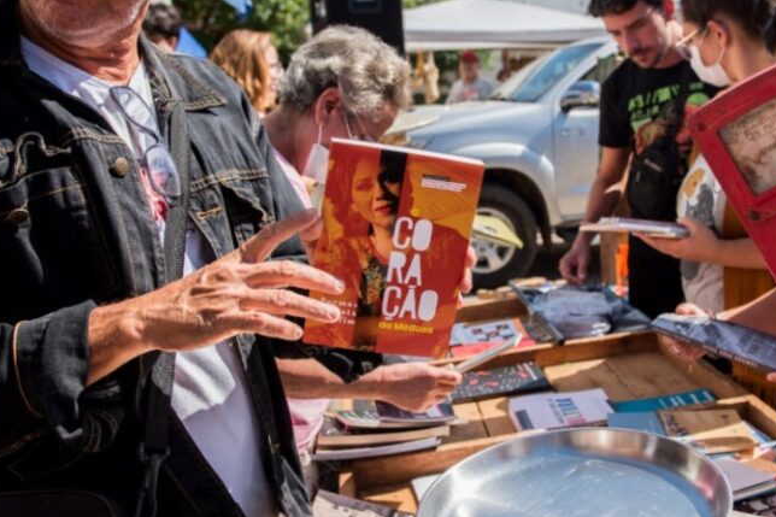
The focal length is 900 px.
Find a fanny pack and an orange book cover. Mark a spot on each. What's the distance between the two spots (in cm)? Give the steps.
Fanny pack: pixel (75, 515), depth ≈ 86.6 cm
Orange book cover: pixel (394, 245), depth ≈ 92.8 cm
Gap in the image plane ≈ 39.5 cm
Depth gap = 92.8 − 86.6 = 6.2 cm
Distance = √(gap in the image plane² + depth gap²) = √(39.5² + 6.2²) = 40.0 cm
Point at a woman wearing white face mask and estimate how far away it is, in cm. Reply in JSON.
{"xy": [725, 63], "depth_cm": 176.7}
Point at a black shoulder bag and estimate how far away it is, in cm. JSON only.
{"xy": [659, 166], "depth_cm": 194.0}
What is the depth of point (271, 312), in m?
0.82
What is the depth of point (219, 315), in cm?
79.5
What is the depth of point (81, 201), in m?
0.88
